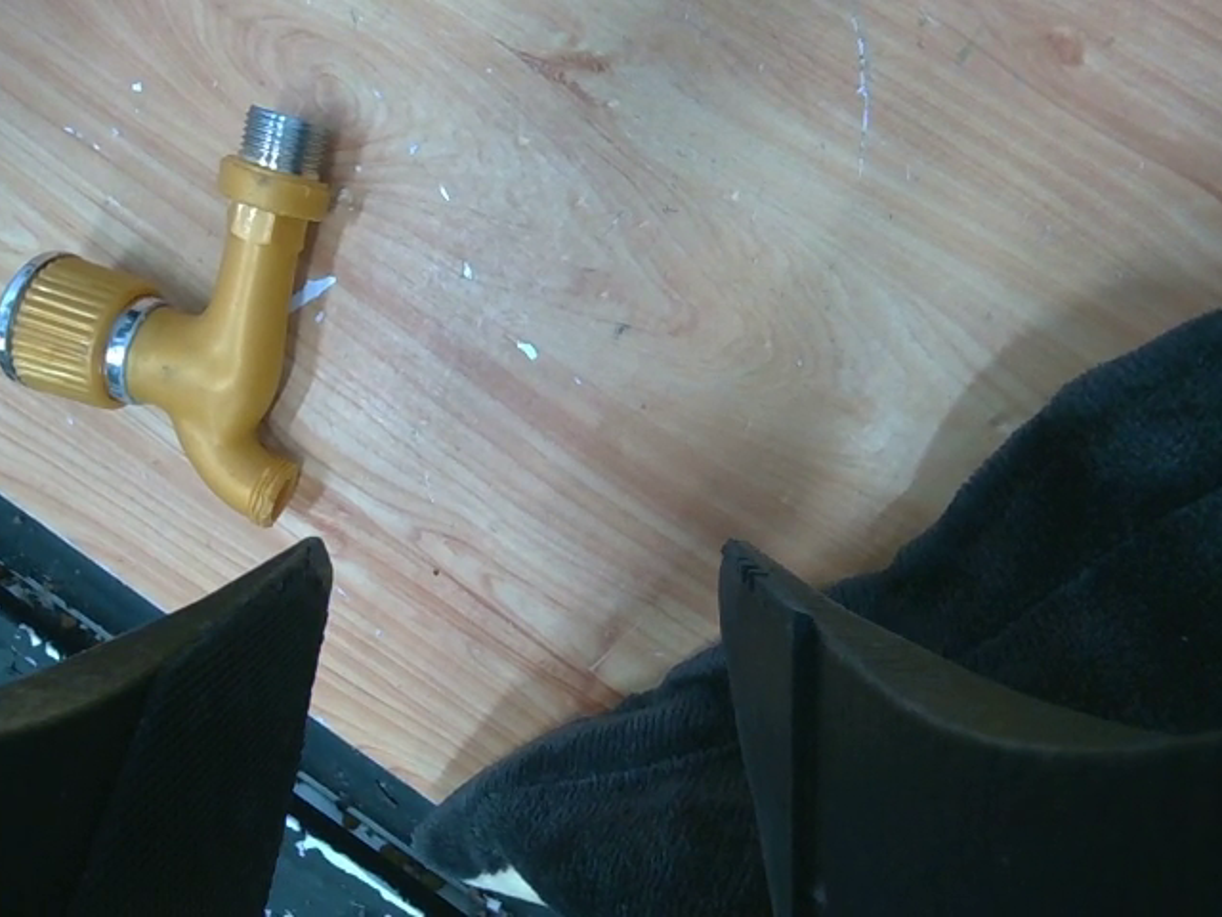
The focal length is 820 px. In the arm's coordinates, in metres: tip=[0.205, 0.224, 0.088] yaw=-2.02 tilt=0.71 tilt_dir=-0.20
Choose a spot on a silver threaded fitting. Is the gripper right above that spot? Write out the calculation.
Silver threaded fitting: pixel (283, 142)
Where the gripper would land: (597, 476)
Error right in the image ≈ -0.075 m
Error up in the image ≈ 0.086 m
Image right, in the arm's axes = (cos(yaw), sin(yaw)) = (cos(-2.02), sin(-2.02)) = (-0.434, -0.901)
Image up, in the arm's axes = (-sin(yaw), cos(yaw)) = (0.901, -0.434)
Move = error right · image right + error up · image up = -0.075 · (-0.434, -0.901) + 0.086 · (0.901, -0.434) = (0.110, 0.030) m
Goal = tip + move = (0.205, 0.224) + (0.110, 0.030) = (0.315, 0.254) m
Length of the move = √(0.110² + 0.030²) = 0.114 m
Lined up (within 0.02 m)? 0.114 ≥ 0.02, so no
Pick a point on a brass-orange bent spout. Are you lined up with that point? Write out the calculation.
Brass-orange bent spout: pixel (98, 344)
Where the gripper would land: (597, 476)
Error right in the image ≈ -0.124 m
Error up in the image ≈ 0.037 m
Image right, in the arm's axes = (cos(yaw), sin(yaw)) = (cos(-2.02), sin(-2.02)) = (-0.434, -0.901)
Image up, in the arm's axes = (-sin(yaw), cos(yaw)) = (0.901, -0.434)
Move = error right · image right + error up · image up = -0.124 · (-0.434, -0.901) + 0.037 · (0.901, -0.434) = (0.087, 0.096) m
Goal = tip + move = (0.205, 0.224) + (0.087, 0.096) = (0.292, 0.320) m
Length of the move = √(0.087² + 0.096²) = 0.130 m
Lined up (within 0.02 m)? 0.130 ≥ 0.02, so no
